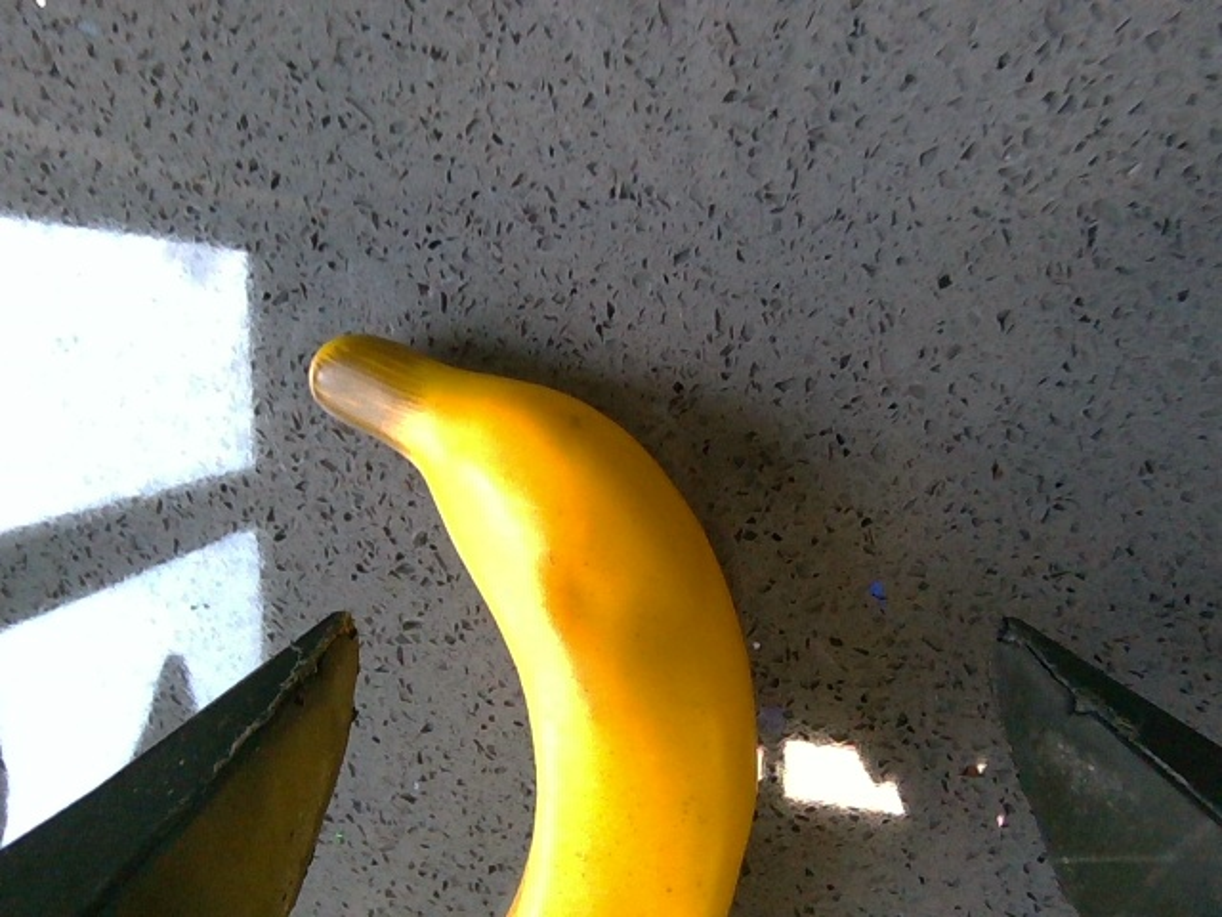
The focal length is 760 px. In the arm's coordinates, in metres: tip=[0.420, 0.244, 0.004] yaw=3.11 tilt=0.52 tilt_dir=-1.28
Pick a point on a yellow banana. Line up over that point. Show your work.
Yellow banana: pixel (587, 554)
Where the gripper would land: (681, 609)
Offset right in the picture: about -0.015 m
Offset up in the picture: about 0.008 m
Picture right, in the arm's axes = (cos(yaw), sin(yaw)) = (cos(3.11), sin(3.11)) = (-1.000, 0.032)
Picture up, in the arm's axes = (-sin(yaw), cos(yaw)) = (-0.032, -1.000)
Move = offset right * picture right + offset up * picture up = -0.015 * (-1.000, 0.032) + 0.008 * (-0.032, -1.000) = (0.015, -0.008) m
Goal = tip + move = (0.420, 0.244) + (0.015, -0.008) = (0.435, 0.236) m
Distance to move = sqrt(0.015^2 + (-0.008)^2) = 0.017 m
Already lined up (within 0.02 m)? 0.017 < 0.02, so yes
